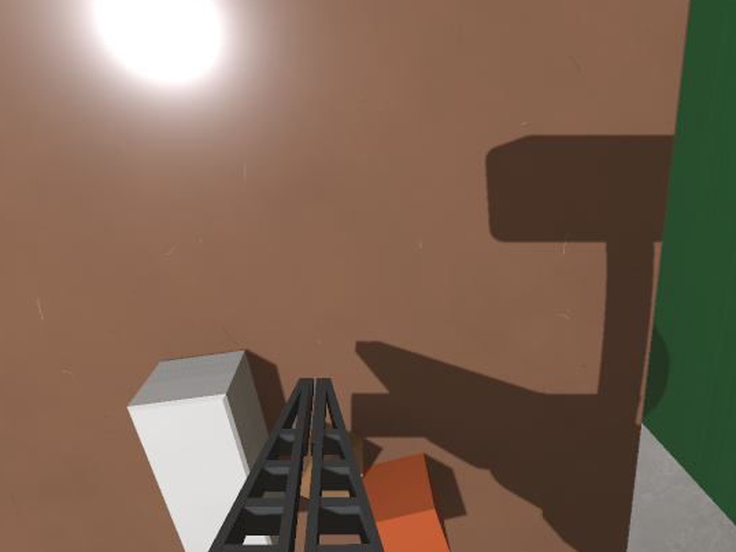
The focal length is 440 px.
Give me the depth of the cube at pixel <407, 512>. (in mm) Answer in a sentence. The estimated depth of the cube at pixel <407, 512> from the camera is 187 millimetres.
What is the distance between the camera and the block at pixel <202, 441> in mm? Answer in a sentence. The camera depth at the block at pixel <202, 441> is 166 millimetres.
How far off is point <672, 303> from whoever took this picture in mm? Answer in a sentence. Point <672, 303> sits 672 millimetres from the camera.
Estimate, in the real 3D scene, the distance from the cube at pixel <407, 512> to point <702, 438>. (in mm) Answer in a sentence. Between the cube at pixel <407, 512> and point <702, 438>, the distance is 662 millimetres.
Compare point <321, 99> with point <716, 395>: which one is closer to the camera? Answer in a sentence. When point <321, 99> and point <716, 395> are compared by distance to the camera, the closer is point <321, 99>.
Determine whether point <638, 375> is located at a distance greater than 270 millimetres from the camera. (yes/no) No
